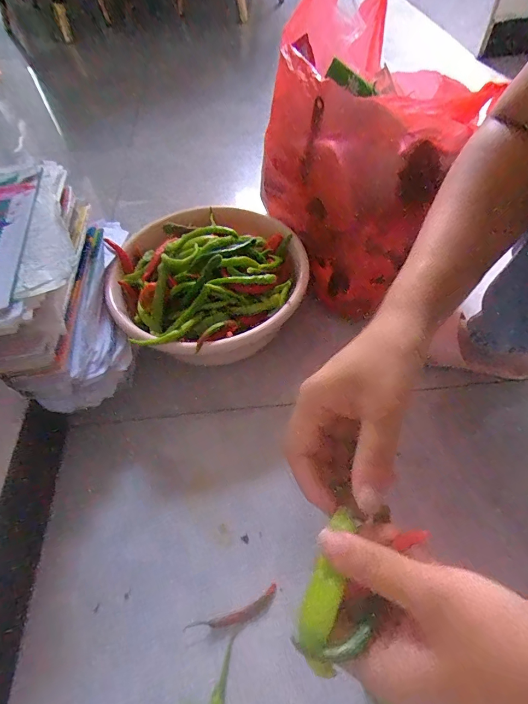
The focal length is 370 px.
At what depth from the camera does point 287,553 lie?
1.435ft

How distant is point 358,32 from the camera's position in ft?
1.792

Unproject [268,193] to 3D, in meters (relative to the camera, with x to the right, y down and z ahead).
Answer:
(0.008, -0.266, 0.629)

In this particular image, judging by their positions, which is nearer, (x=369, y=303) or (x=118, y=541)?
(x=118, y=541)

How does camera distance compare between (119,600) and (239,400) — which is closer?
(119,600)

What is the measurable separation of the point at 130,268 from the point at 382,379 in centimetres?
47.5

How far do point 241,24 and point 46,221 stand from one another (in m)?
1.883

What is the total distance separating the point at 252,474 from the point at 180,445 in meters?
0.106

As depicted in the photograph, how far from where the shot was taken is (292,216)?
1.894 feet

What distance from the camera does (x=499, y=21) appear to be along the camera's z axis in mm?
1119

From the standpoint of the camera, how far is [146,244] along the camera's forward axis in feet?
2.047

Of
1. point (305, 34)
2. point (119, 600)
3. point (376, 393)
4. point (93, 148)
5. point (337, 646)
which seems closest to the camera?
point (337, 646)

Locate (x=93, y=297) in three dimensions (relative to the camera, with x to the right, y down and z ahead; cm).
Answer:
(-24.3, -7.7, 53.3)

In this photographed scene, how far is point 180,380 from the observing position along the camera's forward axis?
1.751ft

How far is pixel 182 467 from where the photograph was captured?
50.1cm

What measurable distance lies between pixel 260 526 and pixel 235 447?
0.110m

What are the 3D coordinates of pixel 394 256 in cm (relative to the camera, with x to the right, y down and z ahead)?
(18.5, -13.6, 53.3)

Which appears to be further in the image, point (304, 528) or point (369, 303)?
point (369, 303)

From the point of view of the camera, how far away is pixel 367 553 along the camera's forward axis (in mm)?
178

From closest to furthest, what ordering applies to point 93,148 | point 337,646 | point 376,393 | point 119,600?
point 337,646, point 376,393, point 119,600, point 93,148

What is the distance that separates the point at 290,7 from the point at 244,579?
7.851 feet

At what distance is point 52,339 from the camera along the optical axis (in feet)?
1.372

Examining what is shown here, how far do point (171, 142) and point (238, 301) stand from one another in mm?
800
